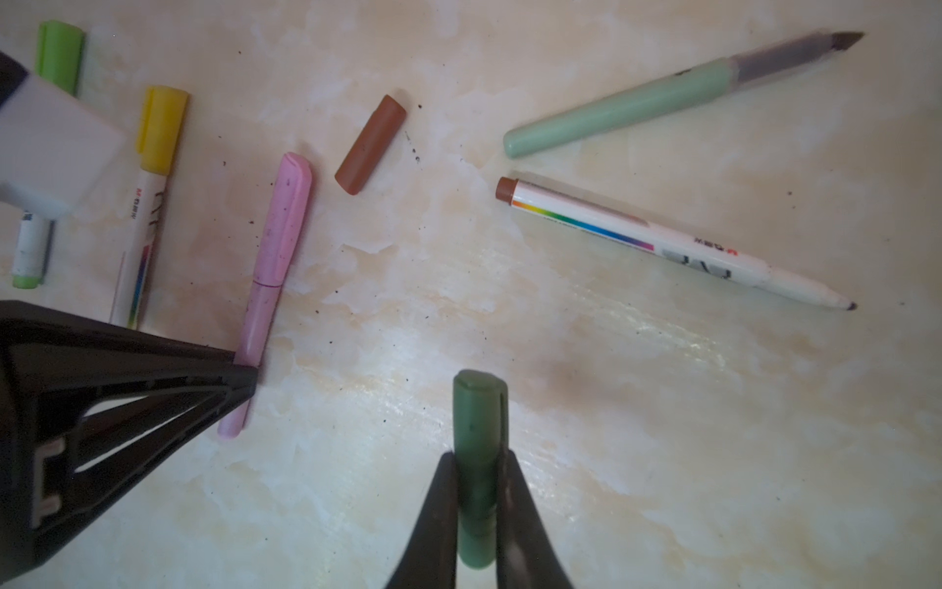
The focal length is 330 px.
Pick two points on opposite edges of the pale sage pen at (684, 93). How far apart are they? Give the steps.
True span: about 1.2 cm
Edge pixels: (678, 73), (689, 107)
Span in pixels = sqrt((689 - 678)^2 + (107 - 73)^2) = 36 px
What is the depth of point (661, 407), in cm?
13.2
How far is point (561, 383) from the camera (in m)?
0.140
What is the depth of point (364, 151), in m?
0.143
